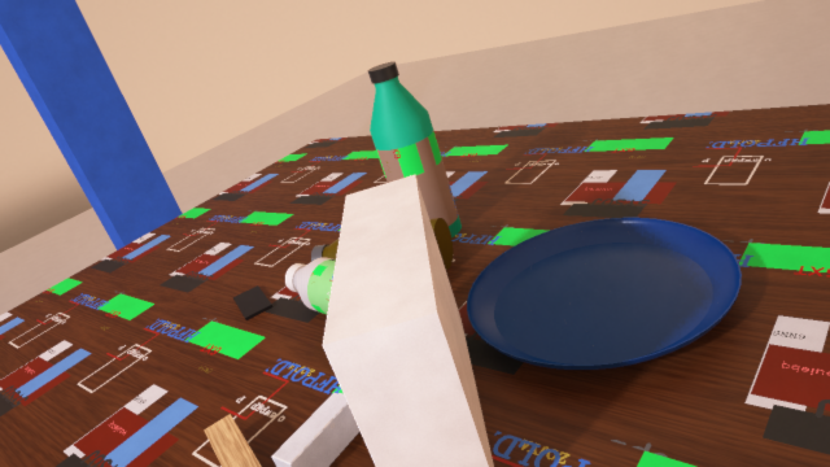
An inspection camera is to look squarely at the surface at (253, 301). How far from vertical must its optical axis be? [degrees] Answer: 0
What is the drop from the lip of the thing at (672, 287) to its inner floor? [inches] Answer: 0.6
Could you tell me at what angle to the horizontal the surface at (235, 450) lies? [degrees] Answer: 0
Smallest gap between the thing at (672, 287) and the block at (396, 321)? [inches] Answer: 0.3
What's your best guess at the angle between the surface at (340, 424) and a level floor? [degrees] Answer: 90
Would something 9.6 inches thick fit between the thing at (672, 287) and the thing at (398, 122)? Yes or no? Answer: No.
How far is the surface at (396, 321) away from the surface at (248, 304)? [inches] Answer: 16.5
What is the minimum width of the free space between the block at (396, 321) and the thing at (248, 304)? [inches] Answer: 7.3
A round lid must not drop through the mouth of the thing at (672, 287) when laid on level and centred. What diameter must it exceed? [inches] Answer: 8.1
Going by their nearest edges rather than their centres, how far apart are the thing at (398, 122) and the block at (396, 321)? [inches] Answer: 6.2
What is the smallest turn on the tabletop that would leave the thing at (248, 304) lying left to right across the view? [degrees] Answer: 62
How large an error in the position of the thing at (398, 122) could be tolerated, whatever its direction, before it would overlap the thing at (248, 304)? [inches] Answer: 6.5
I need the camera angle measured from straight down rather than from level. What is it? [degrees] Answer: 66
